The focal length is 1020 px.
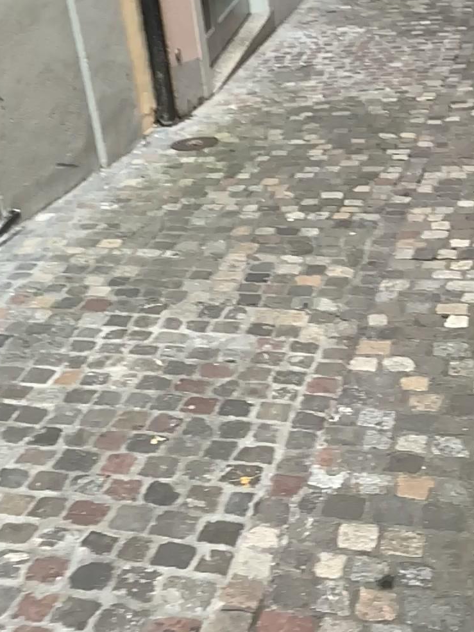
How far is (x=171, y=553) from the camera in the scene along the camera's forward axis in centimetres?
234

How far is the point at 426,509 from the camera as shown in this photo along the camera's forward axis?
243cm

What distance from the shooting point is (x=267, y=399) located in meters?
2.95

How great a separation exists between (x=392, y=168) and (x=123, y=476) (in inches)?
108

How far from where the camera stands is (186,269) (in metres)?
3.87

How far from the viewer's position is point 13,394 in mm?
3051

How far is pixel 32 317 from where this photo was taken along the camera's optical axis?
354 cm

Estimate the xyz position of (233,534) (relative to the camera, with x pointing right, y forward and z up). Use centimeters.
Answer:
(-1, 240, -51)

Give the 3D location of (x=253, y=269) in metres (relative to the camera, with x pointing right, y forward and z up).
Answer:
(0.06, 3.83, 0.18)

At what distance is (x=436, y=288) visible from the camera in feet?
11.7

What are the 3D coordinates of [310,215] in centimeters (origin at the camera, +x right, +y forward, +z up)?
(31, 435, 42)

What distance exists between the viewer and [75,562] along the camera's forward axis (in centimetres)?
232

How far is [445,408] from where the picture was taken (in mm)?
2837
